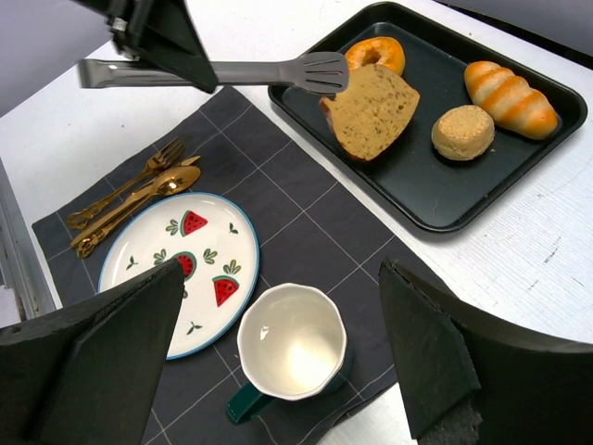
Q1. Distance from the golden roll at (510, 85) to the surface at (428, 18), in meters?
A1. 0.206 m

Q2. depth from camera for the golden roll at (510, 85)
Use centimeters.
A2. 40.8 cm

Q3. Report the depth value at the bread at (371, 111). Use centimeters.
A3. 40.9 cm

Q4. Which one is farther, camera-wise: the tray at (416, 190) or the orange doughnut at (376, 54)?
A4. the orange doughnut

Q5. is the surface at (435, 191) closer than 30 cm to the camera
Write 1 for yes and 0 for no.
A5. 0

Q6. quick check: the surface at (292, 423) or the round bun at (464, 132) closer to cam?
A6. the surface at (292, 423)

